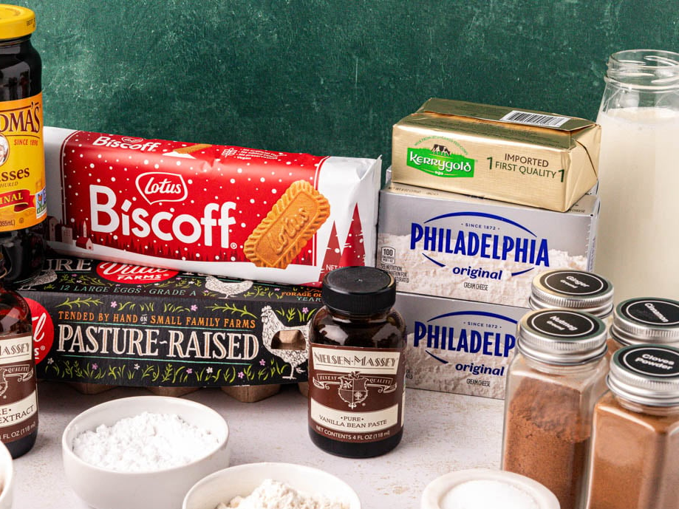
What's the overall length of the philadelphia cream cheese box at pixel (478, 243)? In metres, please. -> 0.125 metres
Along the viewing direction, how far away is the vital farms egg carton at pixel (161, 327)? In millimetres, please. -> 857 millimetres
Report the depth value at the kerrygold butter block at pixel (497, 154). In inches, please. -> 32.8 inches
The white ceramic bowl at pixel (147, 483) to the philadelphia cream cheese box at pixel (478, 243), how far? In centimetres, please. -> 24.6 centimetres
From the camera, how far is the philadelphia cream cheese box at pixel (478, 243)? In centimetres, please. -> 85.5 centimetres
